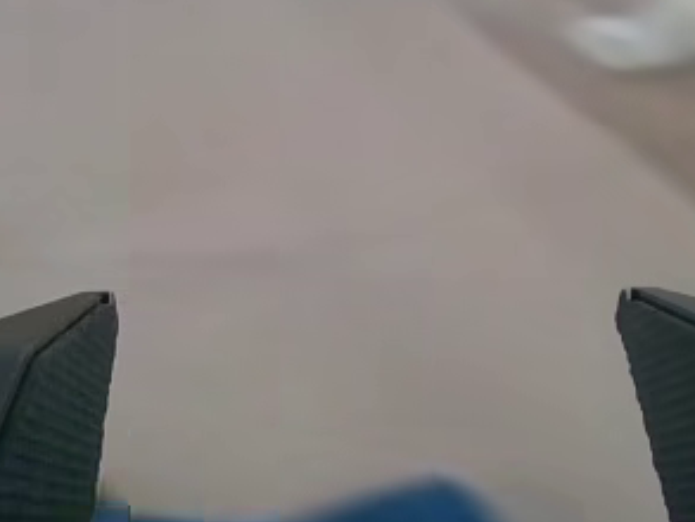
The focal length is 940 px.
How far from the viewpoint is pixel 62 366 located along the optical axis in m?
0.085

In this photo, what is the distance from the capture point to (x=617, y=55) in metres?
0.505

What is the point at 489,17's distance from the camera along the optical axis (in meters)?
0.498

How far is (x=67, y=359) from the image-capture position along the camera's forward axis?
0.087 m

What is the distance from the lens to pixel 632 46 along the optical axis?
0.503 m

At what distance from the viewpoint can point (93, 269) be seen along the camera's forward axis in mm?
253

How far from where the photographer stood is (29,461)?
7.3 cm

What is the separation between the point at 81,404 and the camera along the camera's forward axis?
91mm

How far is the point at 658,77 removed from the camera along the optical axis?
510mm
